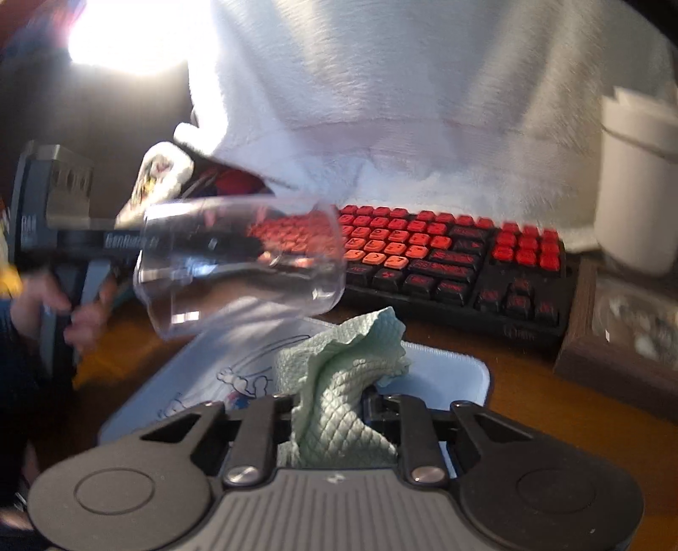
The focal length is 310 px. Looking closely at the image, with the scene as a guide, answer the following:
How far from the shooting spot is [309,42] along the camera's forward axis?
23.8cm

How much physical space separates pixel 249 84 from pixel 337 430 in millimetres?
383

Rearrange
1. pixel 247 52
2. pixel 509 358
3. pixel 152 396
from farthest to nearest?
1. pixel 247 52
2. pixel 152 396
3. pixel 509 358

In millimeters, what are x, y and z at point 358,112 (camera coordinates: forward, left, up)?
(283, -23, 205)

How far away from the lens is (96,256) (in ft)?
0.460

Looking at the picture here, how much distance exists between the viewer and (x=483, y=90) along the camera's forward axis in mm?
217

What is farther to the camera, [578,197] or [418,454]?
[578,197]

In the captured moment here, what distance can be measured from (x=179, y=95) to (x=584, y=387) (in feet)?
2.056

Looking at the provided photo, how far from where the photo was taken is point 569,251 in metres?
0.233

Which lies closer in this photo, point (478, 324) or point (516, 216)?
point (478, 324)

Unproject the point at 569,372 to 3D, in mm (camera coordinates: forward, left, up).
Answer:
(144, -135, -37)

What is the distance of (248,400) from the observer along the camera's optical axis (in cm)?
18.2

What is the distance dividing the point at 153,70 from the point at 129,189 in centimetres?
20.7

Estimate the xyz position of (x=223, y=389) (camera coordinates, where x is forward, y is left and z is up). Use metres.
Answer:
(0.193, 0.073, -0.053)

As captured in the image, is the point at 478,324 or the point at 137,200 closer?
the point at 478,324

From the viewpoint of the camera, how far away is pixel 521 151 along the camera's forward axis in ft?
0.766

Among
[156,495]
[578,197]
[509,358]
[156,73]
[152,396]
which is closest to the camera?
[156,495]

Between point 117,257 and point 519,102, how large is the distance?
0.337 meters

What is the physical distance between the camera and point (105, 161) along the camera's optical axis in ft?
1.121

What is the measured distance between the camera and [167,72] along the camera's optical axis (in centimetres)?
35.3

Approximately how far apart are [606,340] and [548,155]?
0.184 m

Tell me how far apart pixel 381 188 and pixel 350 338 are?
0.264 meters

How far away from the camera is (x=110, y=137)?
333mm
